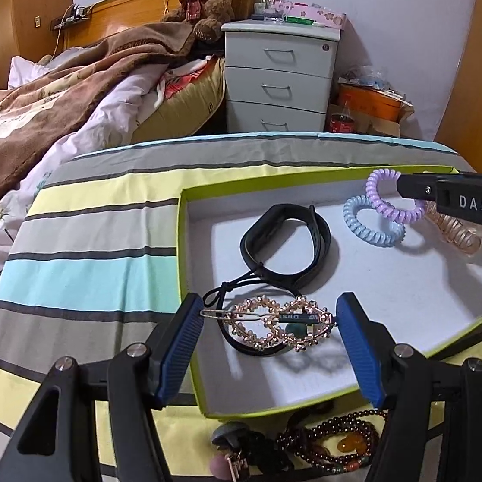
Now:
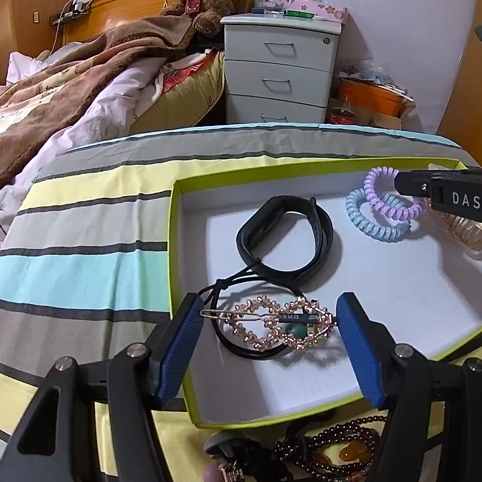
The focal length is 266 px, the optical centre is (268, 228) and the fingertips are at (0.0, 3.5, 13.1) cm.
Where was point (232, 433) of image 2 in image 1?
[238, 425]
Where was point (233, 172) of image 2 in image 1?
[236, 181]
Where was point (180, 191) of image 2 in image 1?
[186, 199]
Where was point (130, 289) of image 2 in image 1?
[140, 292]
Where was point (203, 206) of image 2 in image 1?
[208, 214]
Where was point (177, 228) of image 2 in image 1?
[184, 234]
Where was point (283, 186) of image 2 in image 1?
[284, 194]
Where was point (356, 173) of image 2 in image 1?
[353, 181]
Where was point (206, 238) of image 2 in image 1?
[211, 244]
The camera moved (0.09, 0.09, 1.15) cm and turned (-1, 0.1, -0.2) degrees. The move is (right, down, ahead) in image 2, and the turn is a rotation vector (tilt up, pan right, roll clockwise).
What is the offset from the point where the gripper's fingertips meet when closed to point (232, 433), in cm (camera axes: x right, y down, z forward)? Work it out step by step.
Same point in image 1: (238, 425)
Lens distortion: too large to triangulate
Depth by eye ≈ 9.0 cm
Right of the camera ≈ -1.6 cm
Down from the camera ≈ 9.0 cm
From the fingertips = (right, down, depth) − fingertips = (-1.6, 9.0, 9.0) − (0.0, 3.5, 13.1) = (-1.6, 5.5, -4.1) cm
Between the fingers? no
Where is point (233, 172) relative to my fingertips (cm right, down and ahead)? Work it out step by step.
Same point in image 1: (236, 181)
Lens distortion: small
Without the rotation = (236, 181) rotated by (1, -0.1, 0.2) degrees = (236, 176)
Parallax in y = 176 − 172 = 4 px, too small to triangulate
Depth by eye ≈ 17.8 cm
Right of the camera ≈ -2.4 cm
Down from the camera ≈ -3.9 cm
From the fingertips = (right, down, depth) − fingertips = (-2.4, -3.9, 17.8) − (0.0, 3.5, 13.1) = (-2.4, -7.4, 4.7) cm
Between the fingers? no
